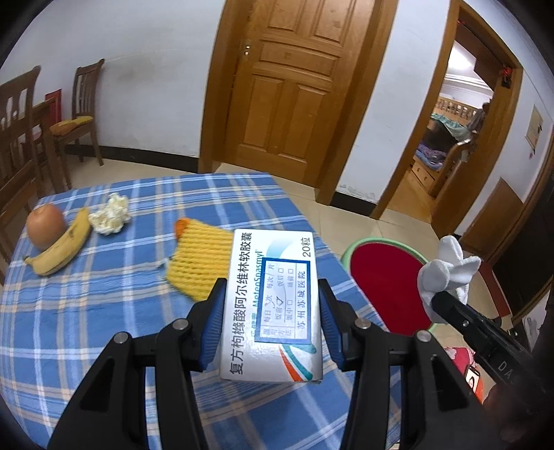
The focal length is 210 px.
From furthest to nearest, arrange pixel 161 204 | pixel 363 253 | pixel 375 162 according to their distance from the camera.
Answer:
1. pixel 375 162
2. pixel 363 253
3. pixel 161 204

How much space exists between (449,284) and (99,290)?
34.2 cm

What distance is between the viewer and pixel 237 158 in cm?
159.6

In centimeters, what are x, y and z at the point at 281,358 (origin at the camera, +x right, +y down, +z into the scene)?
(0.3, 6.0, 8.6)

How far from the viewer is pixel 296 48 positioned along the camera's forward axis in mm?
1019

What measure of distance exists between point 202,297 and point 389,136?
4.557ft

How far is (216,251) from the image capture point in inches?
8.40

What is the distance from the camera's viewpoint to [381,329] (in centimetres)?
7.0

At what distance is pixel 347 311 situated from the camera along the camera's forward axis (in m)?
0.09

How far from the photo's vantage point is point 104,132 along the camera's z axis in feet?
4.00

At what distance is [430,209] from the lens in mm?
2125

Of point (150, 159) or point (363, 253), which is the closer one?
point (363, 253)

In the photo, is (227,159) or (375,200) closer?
(375,200)

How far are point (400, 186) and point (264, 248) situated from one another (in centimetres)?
283.0

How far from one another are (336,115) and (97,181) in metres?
1.82

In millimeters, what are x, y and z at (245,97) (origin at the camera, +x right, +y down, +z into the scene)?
(-205, -933, 1299)

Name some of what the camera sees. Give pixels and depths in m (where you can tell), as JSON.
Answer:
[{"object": "yellow foam net", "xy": [199, 258]}, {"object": "open doorway", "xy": [461, 114]}, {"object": "tablecloth", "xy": [104, 312], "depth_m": 0.168}]

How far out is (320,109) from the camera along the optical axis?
1.27m
